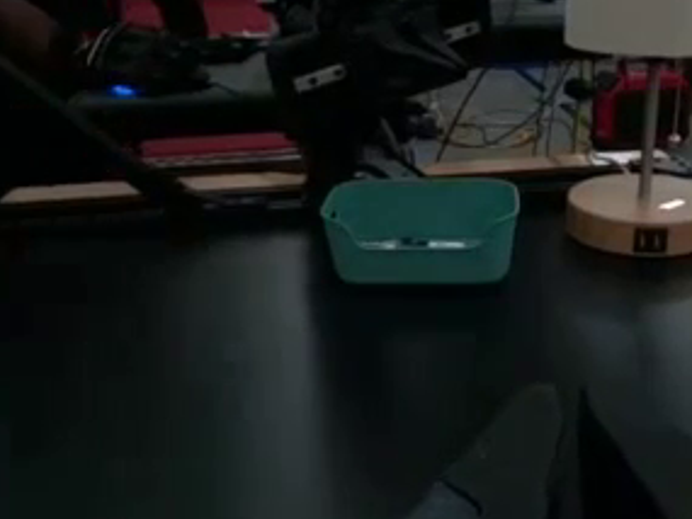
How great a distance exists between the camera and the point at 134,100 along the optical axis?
1.078 meters

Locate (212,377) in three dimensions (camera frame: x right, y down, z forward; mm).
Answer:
(-83, 76, 525)

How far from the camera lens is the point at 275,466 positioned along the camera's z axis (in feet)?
1.418

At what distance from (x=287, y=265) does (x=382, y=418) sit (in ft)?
0.811

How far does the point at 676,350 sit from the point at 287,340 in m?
0.267

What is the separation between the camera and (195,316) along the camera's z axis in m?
0.610

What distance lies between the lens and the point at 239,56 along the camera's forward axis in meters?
1.257

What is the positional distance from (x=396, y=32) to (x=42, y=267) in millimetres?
367

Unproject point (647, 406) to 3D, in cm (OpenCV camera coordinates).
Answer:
(18.0, 8.8, 44.8)

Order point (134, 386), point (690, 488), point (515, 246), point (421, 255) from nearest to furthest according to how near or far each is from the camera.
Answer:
point (690, 488) < point (134, 386) < point (421, 255) < point (515, 246)

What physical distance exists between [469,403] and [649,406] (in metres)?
0.108

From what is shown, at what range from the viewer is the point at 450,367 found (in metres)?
0.511

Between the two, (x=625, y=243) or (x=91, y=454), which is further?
(x=625, y=243)

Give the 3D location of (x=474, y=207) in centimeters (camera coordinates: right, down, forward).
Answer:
(11.2, -4.5, 67.6)

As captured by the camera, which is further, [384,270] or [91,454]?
[384,270]

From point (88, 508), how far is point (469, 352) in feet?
0.800

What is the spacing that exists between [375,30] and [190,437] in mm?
302

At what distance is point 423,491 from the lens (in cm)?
40.1

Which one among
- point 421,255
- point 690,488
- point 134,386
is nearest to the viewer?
point 690,488

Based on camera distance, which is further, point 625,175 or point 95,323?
point 625,175

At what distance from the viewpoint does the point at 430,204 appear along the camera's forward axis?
0.686m

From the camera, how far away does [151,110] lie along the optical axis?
1.074 metres

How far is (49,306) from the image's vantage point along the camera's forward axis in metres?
0.644
